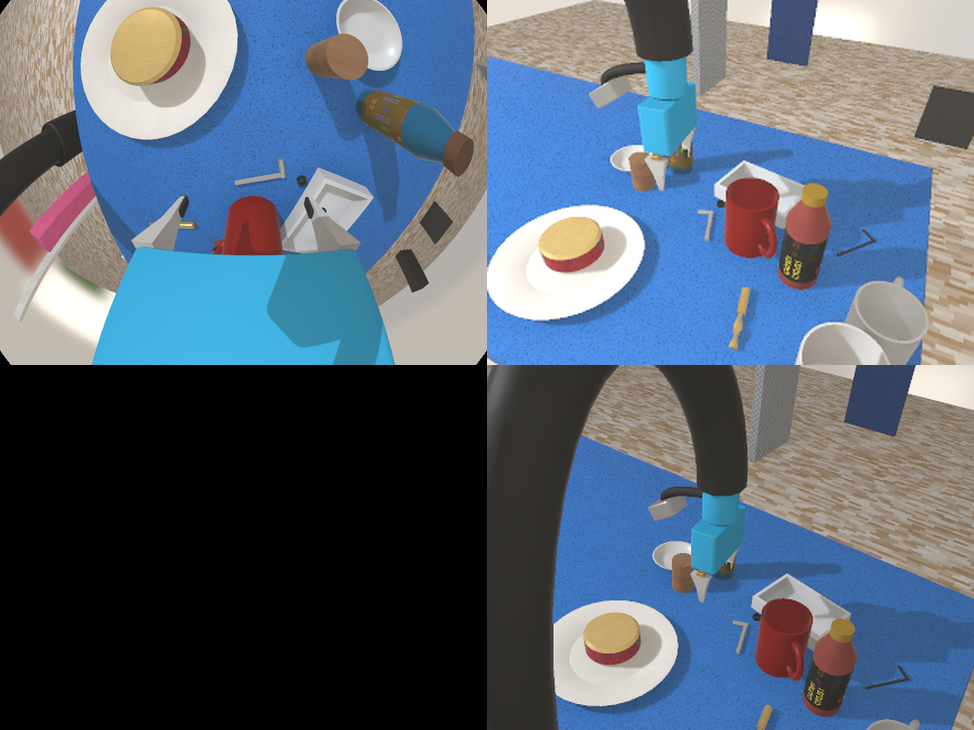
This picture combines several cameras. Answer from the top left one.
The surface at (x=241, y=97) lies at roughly 18.6 centimetres from the camera.
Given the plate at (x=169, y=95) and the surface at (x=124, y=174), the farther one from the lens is the surface at (x=124, y=174).
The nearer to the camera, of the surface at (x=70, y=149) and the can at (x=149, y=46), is the can at (x=149, y=46).
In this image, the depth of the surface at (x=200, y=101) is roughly 17.7 centimetres.
